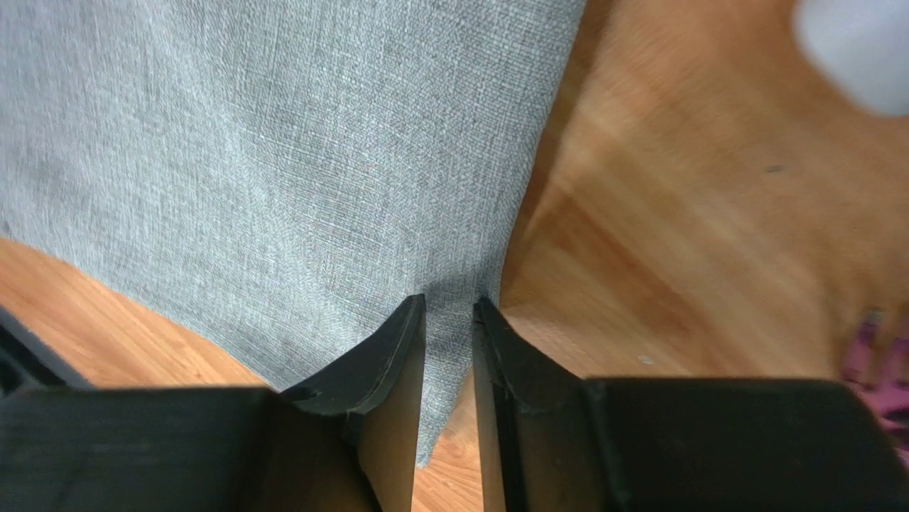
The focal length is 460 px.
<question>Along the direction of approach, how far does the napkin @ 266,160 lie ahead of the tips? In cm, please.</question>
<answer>roughly 4.1 cm</answer>
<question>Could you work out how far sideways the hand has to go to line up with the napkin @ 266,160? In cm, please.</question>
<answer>6.1 cm to the left</answer>
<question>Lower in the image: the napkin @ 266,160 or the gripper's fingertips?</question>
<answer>the gripper's fingertips</answer>
